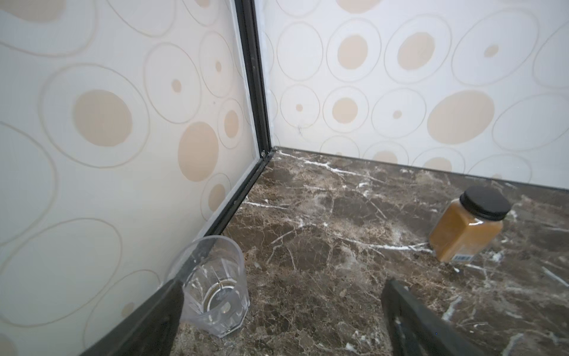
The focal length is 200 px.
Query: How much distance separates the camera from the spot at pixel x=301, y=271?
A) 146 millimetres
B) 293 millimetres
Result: B
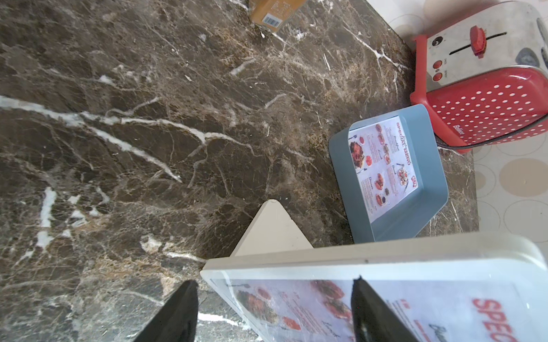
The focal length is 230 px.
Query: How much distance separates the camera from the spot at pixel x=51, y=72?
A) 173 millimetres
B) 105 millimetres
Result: A
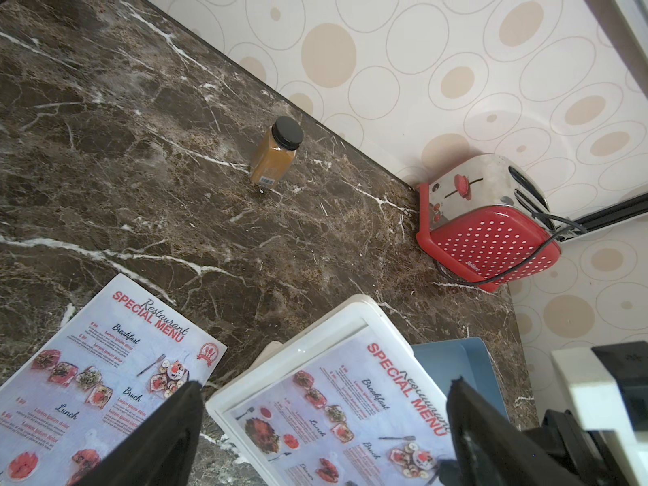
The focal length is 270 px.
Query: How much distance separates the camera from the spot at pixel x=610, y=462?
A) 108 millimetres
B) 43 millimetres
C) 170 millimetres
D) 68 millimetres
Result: C
